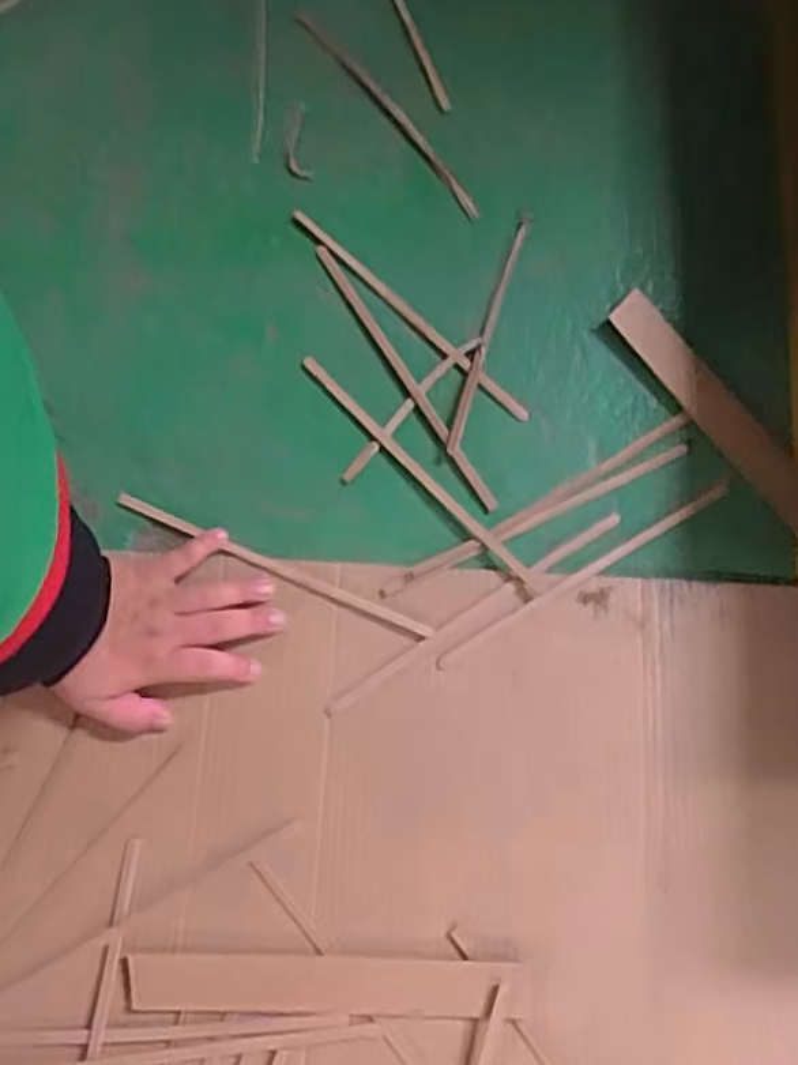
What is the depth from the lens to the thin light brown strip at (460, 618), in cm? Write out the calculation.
Edges: (328, 714), (619, 518)
Physical span parallel to the image plane ≈ 23.6 cm
Apparent span = sqrt((619 - 328)^2 + (714 - 518)^2) = 351 px
Focal length ≈ 840 px
Depth = focal length * physical span / apparent span = 840 * 23.6 / 351 = 56.5 cm
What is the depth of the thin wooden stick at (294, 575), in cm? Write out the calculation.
Edges: (117, 499), (432, 637)
Physical span parallel to the image plane ≈ 23.6 cm
Apparent span = sqrt((432 - 117)^2 + (637 - 499)^2) = 344 px
Depth = focal length * physical span / apparent span = 840 * 23.6 / 344 = 57.6 cm
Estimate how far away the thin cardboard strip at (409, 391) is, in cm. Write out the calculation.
Edges: (316, 246), (493, 509)
Physical span parallel to the image plane ≈ 22.8 cm
Apparent span = sqrt((493 - 316)^2 + (509 - 246)^2) = 317 px
Depth = focal length * physical span / apparent span = 840 * 22.8 / 317 = 60.4 cm
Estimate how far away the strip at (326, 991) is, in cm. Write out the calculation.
Edges: (127, 981), (523, 989)
Physical span parallel to the image plane ≈ 23.9 cm
Apparent span = sqrt((523 - 127)^2 + (989 - 981)^2) = 396 px
Depth = focal length * physical span / apparent span = 840 * 23.9 / 396 = 50.7 cm
